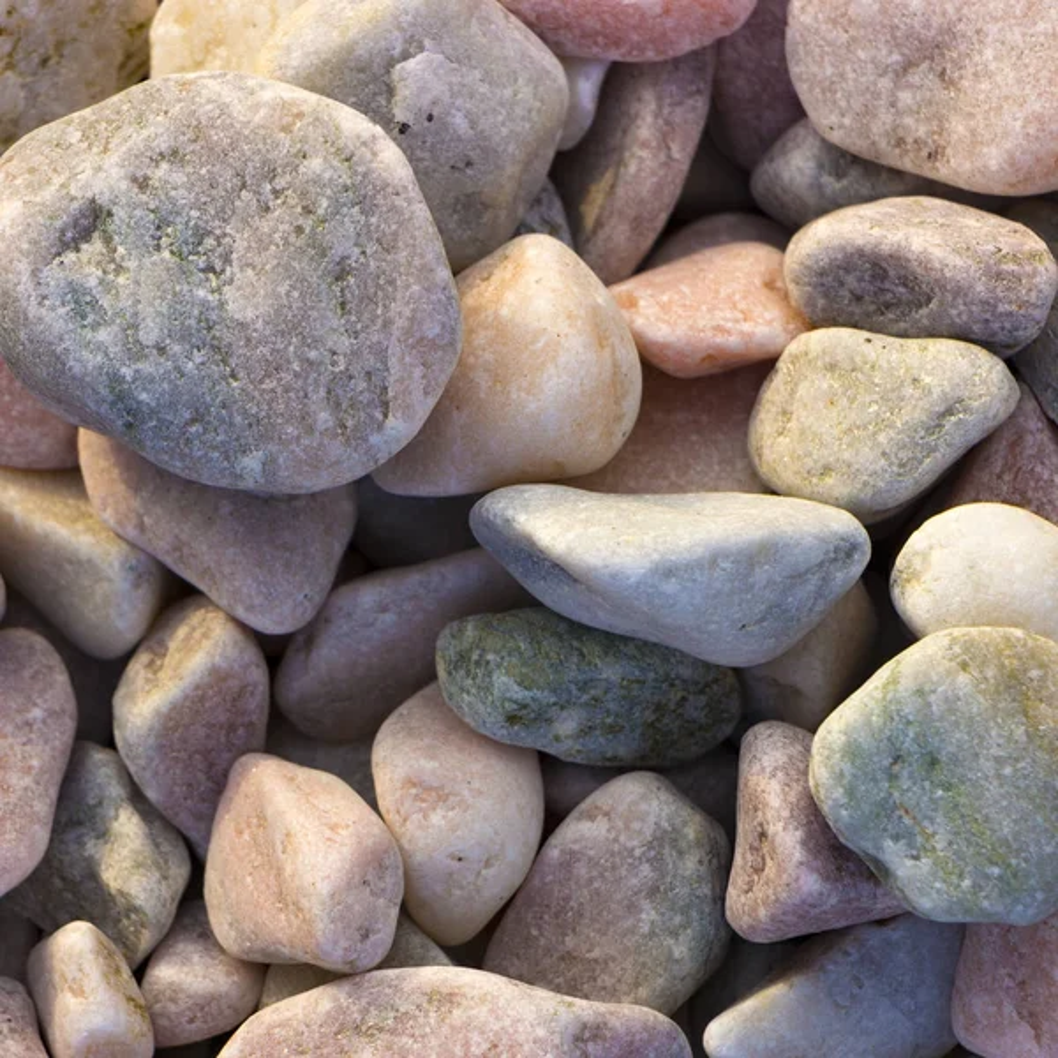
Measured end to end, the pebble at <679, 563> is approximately 47 millimetres.
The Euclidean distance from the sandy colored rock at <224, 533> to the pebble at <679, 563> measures 64 millimetres.
